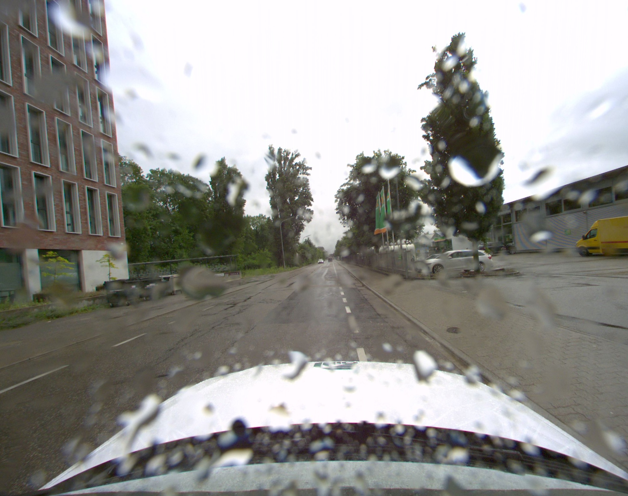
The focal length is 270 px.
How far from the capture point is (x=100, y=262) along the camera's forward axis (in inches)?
637

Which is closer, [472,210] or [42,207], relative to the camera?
[472,210]

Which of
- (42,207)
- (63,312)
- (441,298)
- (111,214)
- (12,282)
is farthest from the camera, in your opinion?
(111,214)

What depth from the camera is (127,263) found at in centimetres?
1989

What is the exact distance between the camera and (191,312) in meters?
9.97

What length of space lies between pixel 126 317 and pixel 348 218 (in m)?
21.3

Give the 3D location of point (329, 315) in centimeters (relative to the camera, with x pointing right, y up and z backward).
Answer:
(46, -181, -718)

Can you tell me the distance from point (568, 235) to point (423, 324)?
104ft

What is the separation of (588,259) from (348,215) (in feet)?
63.0

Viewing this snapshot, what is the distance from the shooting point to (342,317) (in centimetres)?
690

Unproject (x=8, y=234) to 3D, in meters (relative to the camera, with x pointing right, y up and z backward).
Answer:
(-13.92, 0.56, -13.40)

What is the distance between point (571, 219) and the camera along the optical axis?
2604 cm

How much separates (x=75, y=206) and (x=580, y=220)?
4111cm

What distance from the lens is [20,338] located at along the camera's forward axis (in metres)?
8.17

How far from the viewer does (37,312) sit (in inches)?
444

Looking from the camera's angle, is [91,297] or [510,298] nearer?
[510,298]

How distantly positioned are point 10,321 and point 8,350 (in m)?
5.38

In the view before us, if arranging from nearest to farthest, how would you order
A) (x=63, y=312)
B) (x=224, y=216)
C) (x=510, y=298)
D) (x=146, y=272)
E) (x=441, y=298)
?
(x=510, y=298) → (x=441, y=298) → (x=63, y=312) → (x=146, y=272) → (x=224, y=216)

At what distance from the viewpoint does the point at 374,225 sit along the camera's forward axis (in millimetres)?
28004

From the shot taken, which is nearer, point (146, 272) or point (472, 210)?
point (472, 210)

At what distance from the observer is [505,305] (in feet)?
20.6

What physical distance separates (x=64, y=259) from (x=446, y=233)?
19.4 metres

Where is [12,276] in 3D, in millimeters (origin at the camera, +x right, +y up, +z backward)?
(-14072, -1346, -13632)
